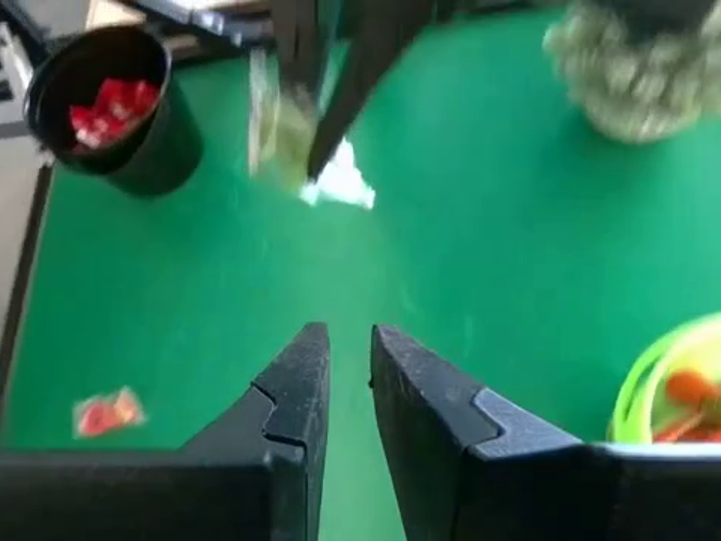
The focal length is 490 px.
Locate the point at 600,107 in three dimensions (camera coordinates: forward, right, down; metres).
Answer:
(0.396, 0.185, -0.127)

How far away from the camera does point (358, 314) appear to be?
435 mm

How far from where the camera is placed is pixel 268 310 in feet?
1.467

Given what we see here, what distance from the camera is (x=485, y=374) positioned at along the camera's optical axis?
405 millimetres

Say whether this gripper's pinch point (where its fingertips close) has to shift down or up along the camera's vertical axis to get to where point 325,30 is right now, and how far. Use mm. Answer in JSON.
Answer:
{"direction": "up", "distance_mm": 98}

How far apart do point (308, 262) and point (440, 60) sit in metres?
0.258

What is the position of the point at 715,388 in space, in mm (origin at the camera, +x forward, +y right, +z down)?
(350, 238, 79)

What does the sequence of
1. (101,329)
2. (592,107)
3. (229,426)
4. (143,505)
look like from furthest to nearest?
(101,329)
(592,107)
(229,426)
(143,505)

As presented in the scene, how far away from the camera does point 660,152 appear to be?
1.490 ft

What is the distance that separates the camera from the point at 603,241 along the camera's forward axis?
433 mm

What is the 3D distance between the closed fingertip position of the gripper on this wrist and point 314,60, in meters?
0.101

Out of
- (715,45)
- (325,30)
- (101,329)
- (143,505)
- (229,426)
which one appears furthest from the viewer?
(101,329)

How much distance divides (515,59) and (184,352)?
0.439 meters

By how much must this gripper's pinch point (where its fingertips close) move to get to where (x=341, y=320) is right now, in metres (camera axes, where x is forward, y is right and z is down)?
(0.326, -0.017, 0.026)

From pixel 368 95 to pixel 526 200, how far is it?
326mm

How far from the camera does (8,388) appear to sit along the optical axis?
45.0 centimetres

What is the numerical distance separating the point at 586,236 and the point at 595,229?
11 millimetres

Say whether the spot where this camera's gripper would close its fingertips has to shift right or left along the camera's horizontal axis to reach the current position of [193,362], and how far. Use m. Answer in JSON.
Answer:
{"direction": "left", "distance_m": 0.154}

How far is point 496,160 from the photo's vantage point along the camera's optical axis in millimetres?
472

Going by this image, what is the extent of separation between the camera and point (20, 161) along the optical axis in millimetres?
1673

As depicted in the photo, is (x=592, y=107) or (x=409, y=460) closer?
(x=409, y=460)

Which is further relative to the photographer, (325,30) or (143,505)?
(325,30)

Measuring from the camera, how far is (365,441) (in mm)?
397

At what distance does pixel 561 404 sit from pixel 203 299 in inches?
12.65

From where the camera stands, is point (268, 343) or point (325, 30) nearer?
point (325, 30)

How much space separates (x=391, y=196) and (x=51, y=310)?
366 millimetres

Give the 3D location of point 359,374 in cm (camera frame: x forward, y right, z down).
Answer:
(41.7, -0.2, 8.8)
